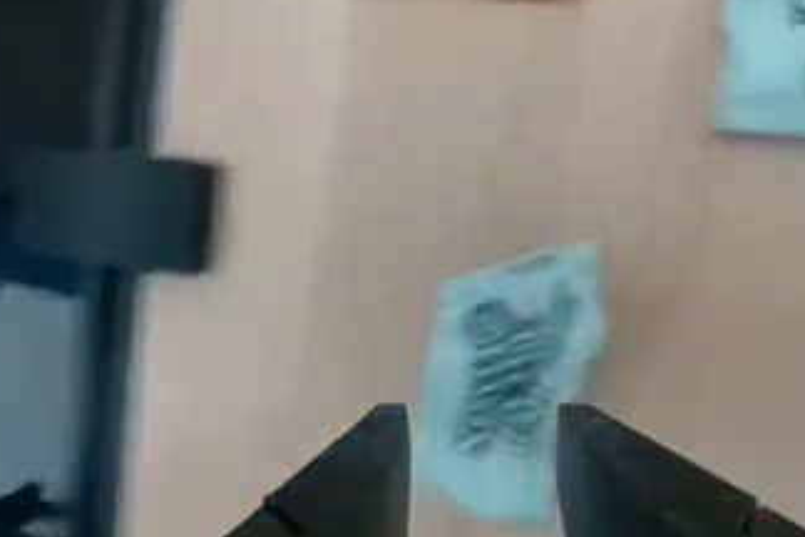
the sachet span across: 2.9 centimeters
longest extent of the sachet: 5.0 centimeters
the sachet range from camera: 14.8 centimeters
